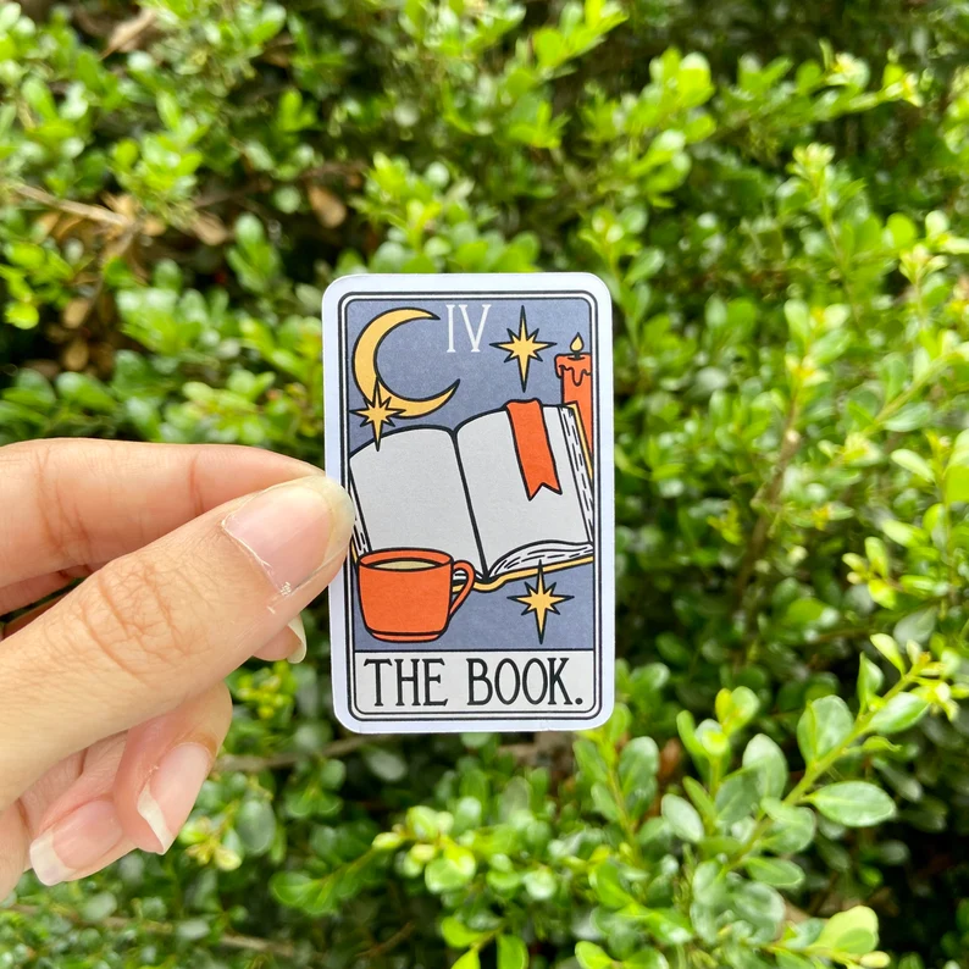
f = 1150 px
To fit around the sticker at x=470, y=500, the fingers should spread 37 mm.
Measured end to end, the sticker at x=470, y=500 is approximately 66 mm.
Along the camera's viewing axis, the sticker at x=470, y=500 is 168 mm out.
